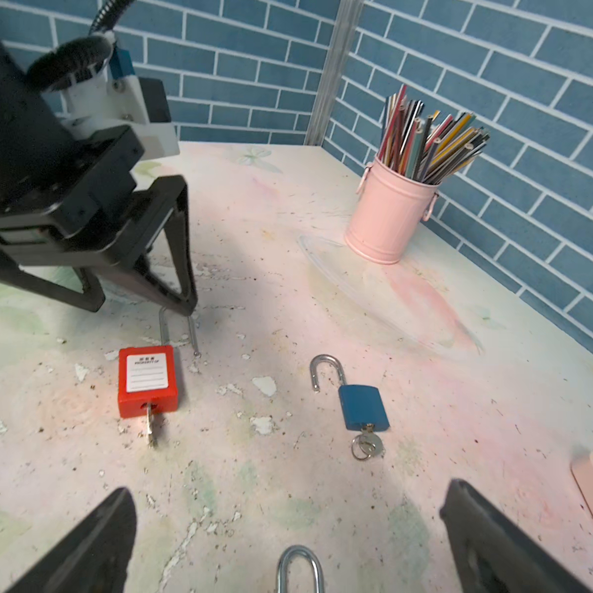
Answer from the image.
- Distance of the key at (x=150, y=426) from the gripper fingertips?
- 0.161 m.
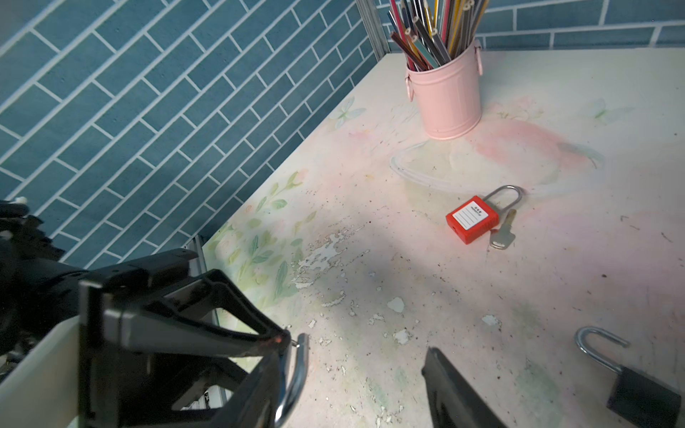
- Distance of the loose key at (x=503, y=233) from the gripper fingertips?
- 0.267 m.
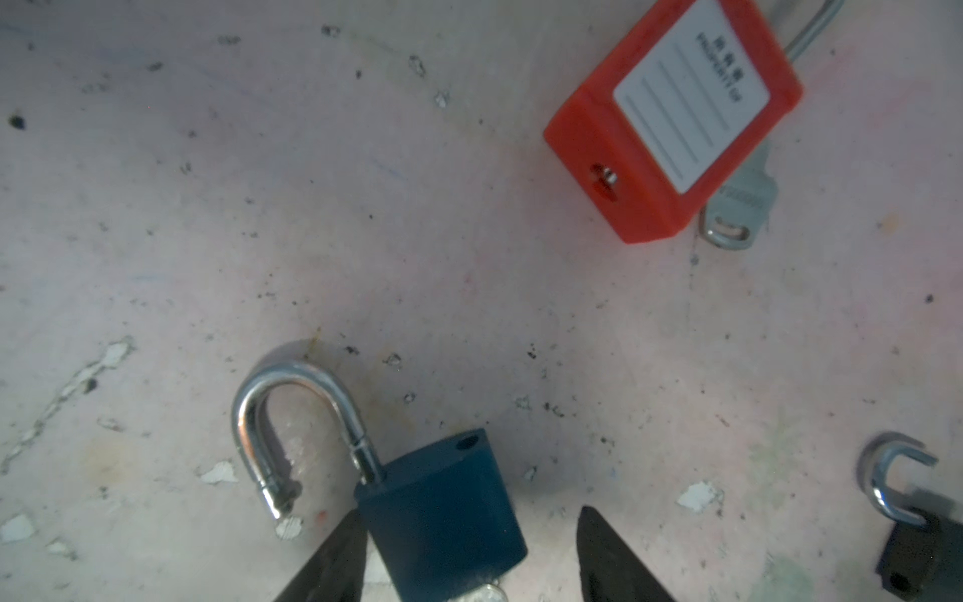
- Distance of the dark blue padlock at (x=438, y=484) from the gripper fingertips?
- 0.019 m.
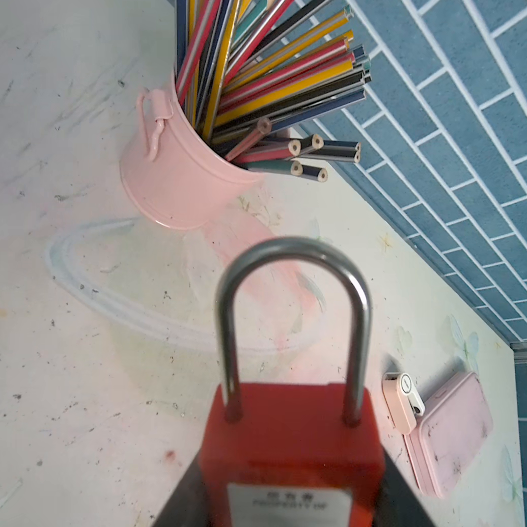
- Distance of the pink bucket at (x=176, y=174) from the gripper fingertips?
- 0.200 m.
